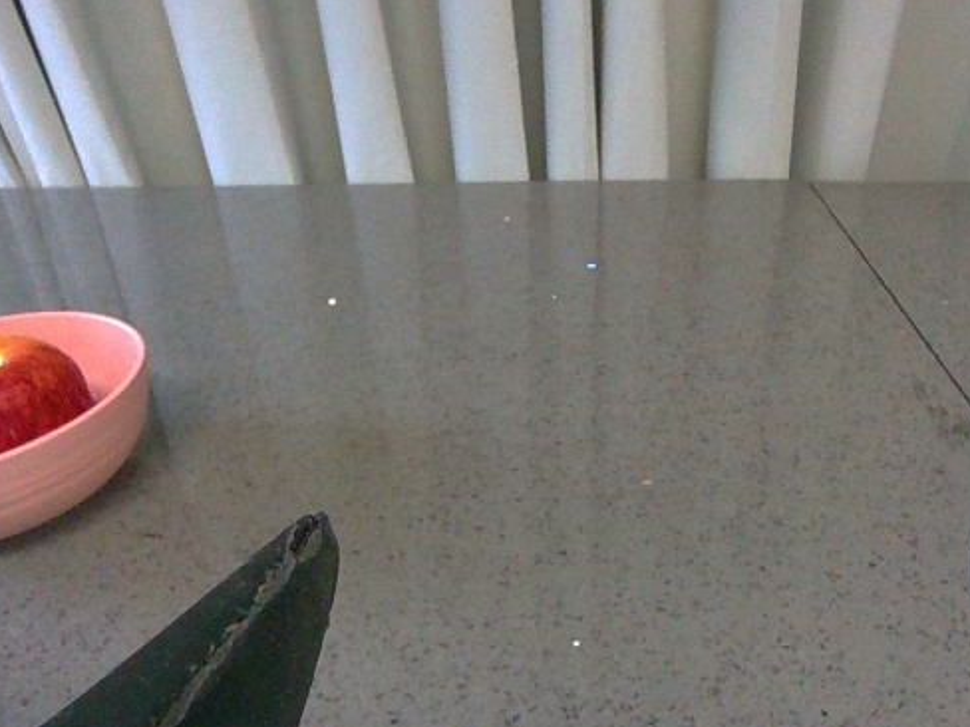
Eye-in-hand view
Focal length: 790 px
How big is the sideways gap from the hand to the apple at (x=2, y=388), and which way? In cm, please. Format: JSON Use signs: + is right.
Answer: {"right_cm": -22.6}
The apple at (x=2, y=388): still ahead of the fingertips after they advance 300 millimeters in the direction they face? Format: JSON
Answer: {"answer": false}
